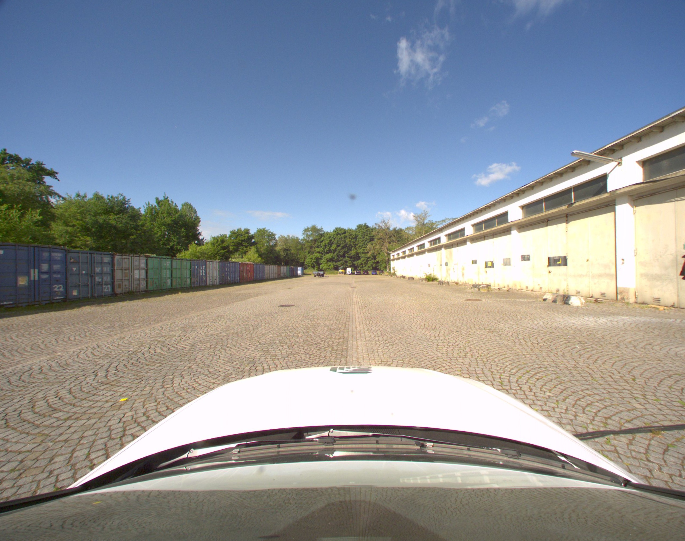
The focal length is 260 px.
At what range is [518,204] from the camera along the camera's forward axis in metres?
14.7

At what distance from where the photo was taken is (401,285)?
2349 cm

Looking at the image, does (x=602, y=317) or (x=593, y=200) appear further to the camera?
(x=593, y=200)

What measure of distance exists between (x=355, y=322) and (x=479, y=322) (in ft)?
10.9

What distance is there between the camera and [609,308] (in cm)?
800

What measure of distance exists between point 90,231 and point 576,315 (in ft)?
166

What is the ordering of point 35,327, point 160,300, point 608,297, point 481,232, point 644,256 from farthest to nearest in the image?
point 481,232 → point 160,300 → point 608,297 → point 644,256 → point 35,327

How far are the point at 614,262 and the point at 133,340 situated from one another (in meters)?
15.4

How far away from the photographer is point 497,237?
56.4ft

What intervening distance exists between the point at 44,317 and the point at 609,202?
20.5m

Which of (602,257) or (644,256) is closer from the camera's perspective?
(644,256)

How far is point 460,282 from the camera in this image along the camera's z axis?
912 inches

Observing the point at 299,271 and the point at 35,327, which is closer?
the point at 35,327

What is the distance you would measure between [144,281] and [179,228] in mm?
36741

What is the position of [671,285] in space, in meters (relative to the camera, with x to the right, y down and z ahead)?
(9.89, 0.49, 7.83)

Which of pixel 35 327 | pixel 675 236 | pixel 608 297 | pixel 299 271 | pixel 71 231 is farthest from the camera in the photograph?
pixel 299 271

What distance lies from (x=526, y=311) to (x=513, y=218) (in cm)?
934

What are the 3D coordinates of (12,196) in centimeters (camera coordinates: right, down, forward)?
(-3573, -766, 2731)

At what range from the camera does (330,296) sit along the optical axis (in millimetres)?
15010

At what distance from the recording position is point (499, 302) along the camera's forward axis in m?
10.1

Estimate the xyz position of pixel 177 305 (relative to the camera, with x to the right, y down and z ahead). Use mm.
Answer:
(-7677, 1639, 11594)

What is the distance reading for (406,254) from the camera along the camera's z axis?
43.6 meters

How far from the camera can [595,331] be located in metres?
5.42
